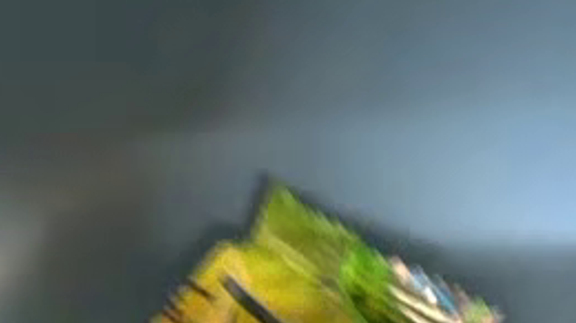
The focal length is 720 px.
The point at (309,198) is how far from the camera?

11.7 cm.

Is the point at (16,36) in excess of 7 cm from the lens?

Yes.

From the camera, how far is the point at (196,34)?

10.9 cm.

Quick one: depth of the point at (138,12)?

10.8 cm.

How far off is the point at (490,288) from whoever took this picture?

10.6 cm.

